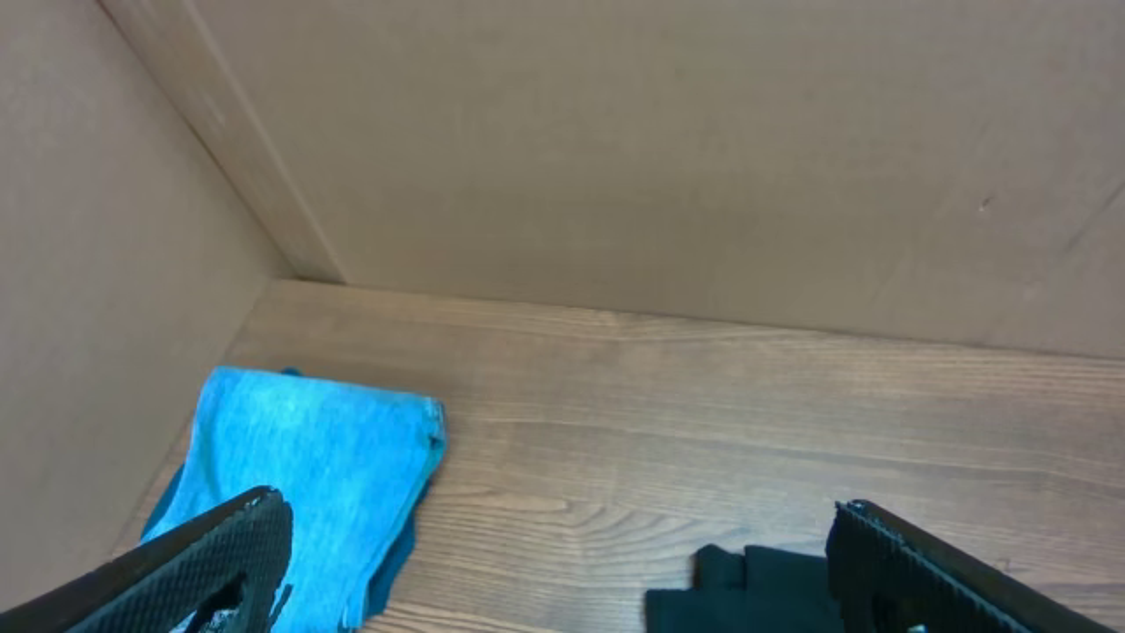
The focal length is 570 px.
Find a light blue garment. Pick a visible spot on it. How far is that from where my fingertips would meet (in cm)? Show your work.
Where the fingertips would meet: pixel (559, 519), depth ≈ 9.5 cm
Light blue garment: pixel (338, 442), depth ≈ 55.5 cm
Forward = object depth − fingertip depth = 55.5 − 9.5 = 46.0 cm
Right of the fingertips ≈ -22.0 cm
Down from the fingertips ≈ 8.8 cm
Total distance = √(forward² + right² + down²) = √(46.0² + (-22.0)² + 8.8²) = 51.7 cm
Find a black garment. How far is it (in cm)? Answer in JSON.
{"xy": [760, 588], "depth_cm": 52.3}
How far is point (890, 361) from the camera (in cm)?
68.0
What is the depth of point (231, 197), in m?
0.711
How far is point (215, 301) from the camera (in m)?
0.715
